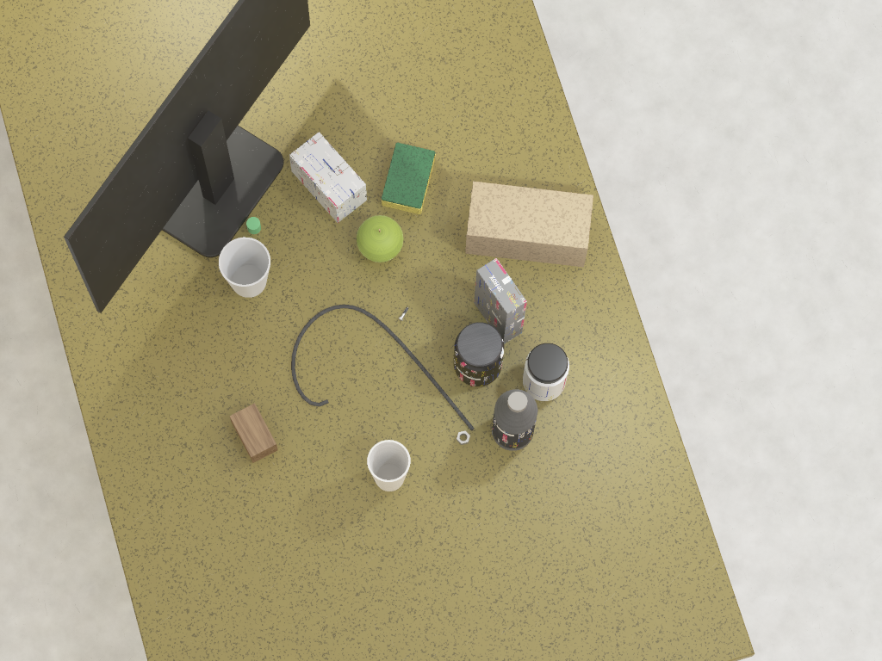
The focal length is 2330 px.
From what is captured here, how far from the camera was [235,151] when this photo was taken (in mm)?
3871

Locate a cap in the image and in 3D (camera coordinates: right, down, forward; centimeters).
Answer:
(253, 225), at (-30.7, -17.2, 382.0)

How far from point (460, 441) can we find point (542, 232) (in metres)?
0.361

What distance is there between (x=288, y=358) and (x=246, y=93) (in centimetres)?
43.3

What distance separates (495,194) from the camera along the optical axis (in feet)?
12.342

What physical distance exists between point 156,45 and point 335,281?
518 millimetres

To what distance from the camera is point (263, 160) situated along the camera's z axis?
386.7cm

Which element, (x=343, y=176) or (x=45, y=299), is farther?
(x=45, y=299)

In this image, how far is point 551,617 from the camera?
366.6cm

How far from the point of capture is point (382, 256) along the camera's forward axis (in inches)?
148.79

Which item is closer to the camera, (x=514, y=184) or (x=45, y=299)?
(x=514, y=184)

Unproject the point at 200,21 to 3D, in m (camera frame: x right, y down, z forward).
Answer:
(-0.408, -0.523, 3.947)

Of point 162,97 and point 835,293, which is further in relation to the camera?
point 835,293

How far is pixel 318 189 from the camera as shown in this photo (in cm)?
379.5

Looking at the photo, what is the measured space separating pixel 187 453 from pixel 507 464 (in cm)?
51.4

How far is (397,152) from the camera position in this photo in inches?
151.52

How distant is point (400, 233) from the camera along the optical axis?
12.433 ft

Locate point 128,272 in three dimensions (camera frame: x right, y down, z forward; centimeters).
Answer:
(-49.8, -9.3, 371.5)
